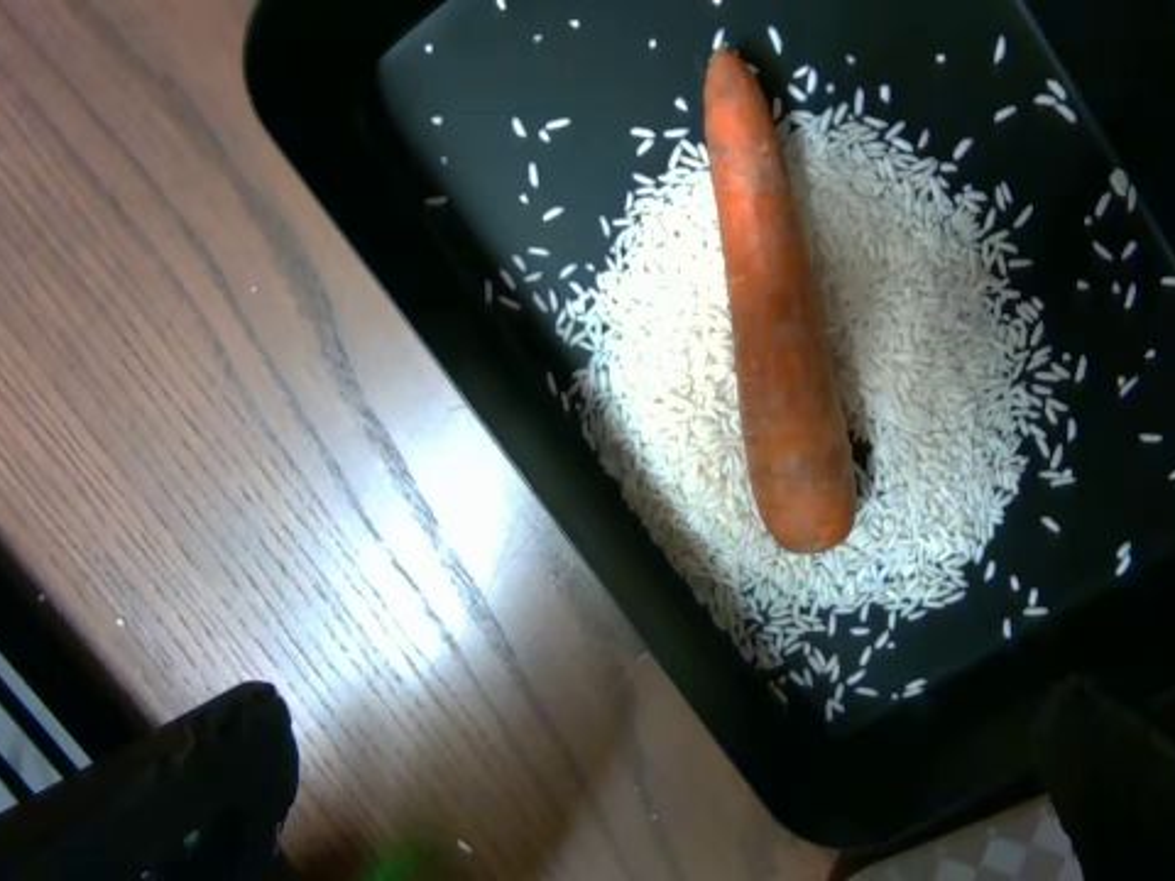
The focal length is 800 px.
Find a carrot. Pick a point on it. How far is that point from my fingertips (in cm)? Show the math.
Where the fingertips would meet: pixel (651, 723), depth ≈ 9.5 cm
Carrot: pixel (791, 414), depth ≈ 20.9 cm
Ahead = object depth − fingertip depth = 20.9 − 9.5 = 11.4 cm
Right of the fingertips ≈ 3.6 cm
Down from the fingertips ≈ -4.1 cm
Straight-line distance = √(ahead² + right² + down²) = √(11.4² + 3.6² + (-4.1)²) = 12.6 cm
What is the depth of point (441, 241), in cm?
23.2
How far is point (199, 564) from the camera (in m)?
0.26
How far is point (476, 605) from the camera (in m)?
0.26
